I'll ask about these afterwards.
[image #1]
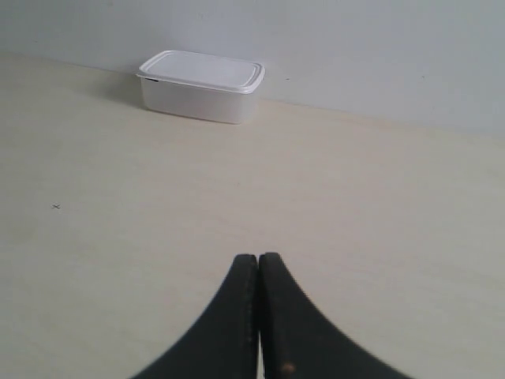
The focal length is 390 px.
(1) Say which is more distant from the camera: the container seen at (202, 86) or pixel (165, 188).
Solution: the container seen at (202, 86)
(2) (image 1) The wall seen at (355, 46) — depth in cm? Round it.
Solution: 64 cm
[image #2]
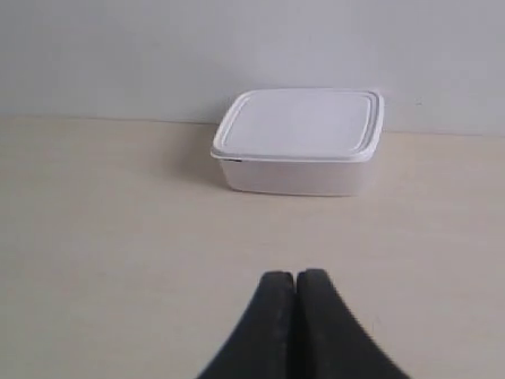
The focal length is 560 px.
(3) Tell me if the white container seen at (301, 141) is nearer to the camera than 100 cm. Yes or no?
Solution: yes
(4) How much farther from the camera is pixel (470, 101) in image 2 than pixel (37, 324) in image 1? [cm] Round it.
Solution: 34 cm
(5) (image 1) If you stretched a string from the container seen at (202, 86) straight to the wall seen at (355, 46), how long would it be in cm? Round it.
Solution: 26 cm
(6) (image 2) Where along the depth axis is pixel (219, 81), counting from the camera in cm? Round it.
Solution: 74 cm
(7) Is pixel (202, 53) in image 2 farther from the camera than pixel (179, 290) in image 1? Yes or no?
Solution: yes
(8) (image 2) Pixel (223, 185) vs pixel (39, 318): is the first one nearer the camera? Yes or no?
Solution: no
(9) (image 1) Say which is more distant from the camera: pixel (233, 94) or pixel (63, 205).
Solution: pixel (233, 94)
